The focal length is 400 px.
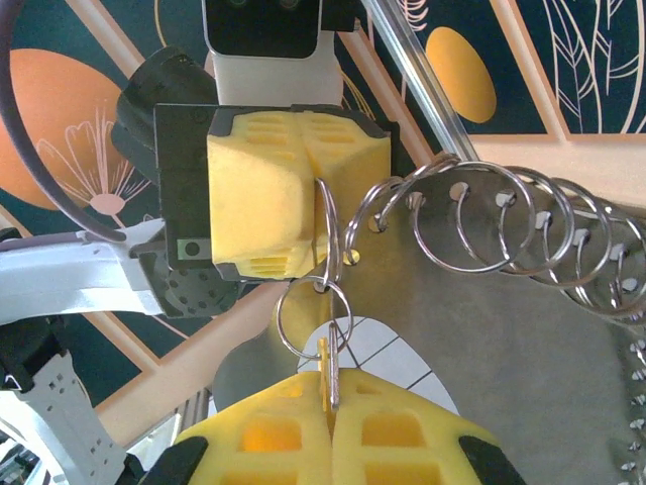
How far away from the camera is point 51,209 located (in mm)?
700

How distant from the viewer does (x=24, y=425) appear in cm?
40.0

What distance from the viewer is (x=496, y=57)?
22.51 inches

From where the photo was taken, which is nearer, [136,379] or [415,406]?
[415,406]

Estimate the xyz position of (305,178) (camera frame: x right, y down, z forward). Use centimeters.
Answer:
(-0.4, -1.5, 8.6)

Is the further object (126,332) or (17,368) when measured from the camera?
(126,332)

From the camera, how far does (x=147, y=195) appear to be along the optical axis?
0.729m

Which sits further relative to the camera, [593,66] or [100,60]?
[100,60]

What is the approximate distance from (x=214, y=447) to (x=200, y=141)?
11.9cm

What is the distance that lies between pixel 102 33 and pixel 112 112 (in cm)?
12.3

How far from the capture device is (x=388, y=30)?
0.722 meters

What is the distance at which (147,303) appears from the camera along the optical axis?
283mm

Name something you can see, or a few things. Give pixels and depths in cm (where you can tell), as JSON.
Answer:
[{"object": "keyring", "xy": [463, 270]}, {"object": "small ring", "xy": [314, 319]}, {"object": "small key", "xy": [333, 374], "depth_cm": 8.2}]

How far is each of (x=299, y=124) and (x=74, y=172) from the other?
719mm

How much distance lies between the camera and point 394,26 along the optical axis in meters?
0.716

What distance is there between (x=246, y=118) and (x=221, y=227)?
0.042 metres

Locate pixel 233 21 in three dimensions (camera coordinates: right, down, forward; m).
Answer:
(-0.032, -0.080, 0.141)

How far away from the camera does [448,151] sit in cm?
81.2
